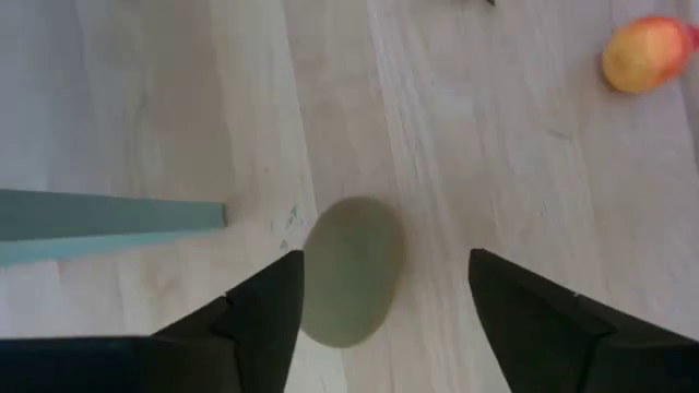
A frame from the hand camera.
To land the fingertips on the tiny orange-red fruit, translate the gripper 112 millimeters right, 63 millimeters up and 62 millimeters forward.
